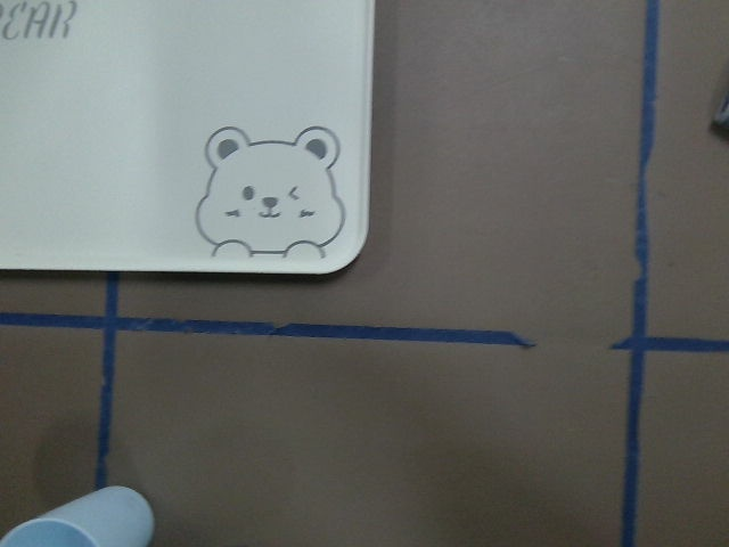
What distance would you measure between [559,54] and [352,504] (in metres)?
0.367

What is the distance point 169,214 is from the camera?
1.324 feet

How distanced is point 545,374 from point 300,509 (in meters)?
0.207

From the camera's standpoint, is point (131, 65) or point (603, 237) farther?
point (131, 65)

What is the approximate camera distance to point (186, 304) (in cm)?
40.2

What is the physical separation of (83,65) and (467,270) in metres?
0.338

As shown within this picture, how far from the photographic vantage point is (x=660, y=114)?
1.259 feet

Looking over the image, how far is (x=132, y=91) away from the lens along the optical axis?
40.9 cm

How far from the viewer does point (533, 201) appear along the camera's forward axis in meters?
0.388

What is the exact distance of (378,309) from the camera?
15.47 inches

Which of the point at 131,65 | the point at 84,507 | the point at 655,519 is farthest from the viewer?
the point at 131,65

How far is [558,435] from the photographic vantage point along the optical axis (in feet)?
1.255

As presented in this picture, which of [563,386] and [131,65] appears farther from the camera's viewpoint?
[131,65]

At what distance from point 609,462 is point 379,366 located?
179mm

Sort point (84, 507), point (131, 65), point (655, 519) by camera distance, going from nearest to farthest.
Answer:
point (84, 507)
point (655, 519)
point (131, 65)

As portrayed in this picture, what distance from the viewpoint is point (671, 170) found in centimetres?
38.2

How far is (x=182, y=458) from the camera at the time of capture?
0.399 m

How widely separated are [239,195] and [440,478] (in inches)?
10.17

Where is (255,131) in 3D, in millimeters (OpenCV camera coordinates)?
(-84, -107, 401)

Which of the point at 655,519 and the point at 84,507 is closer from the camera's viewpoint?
the point at 84,507

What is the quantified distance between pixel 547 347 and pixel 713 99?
0.217 metres

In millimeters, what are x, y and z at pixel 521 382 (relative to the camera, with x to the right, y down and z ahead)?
(113, 81, 385)

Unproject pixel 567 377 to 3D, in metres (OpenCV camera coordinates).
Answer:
(0.147, 0.077, 0.383)
